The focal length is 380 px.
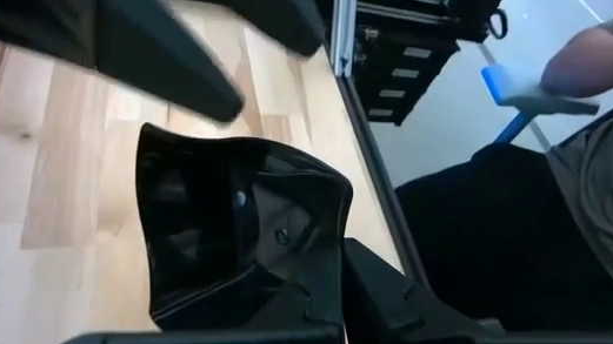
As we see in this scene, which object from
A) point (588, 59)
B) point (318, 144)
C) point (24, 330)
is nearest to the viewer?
point (24, 330)

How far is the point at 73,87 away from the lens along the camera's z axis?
0.351 m

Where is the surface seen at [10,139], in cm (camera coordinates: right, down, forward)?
(-23.4, -2.6, 30.1)

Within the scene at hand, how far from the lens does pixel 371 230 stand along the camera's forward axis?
0.408m

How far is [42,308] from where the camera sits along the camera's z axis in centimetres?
24.1

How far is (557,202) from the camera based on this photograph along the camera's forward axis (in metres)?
0.571

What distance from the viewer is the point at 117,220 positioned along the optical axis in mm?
289

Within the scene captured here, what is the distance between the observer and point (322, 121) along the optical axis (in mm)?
487

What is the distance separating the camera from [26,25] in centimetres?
9.0

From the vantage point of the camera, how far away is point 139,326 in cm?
25.1

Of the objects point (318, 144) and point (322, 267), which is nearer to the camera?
point (322, 267)

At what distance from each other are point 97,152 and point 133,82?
0.838 feet

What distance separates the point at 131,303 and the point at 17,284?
7.1 centimetres

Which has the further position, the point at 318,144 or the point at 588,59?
the point at 588,59

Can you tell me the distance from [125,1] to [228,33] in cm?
46.8

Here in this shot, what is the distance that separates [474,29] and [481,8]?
37 mm

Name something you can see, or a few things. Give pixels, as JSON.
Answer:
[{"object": "wavy-rimmed black dish", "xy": [242, 236]}]

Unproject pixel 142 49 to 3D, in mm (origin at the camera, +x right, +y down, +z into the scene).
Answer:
(-40, -30, 95)
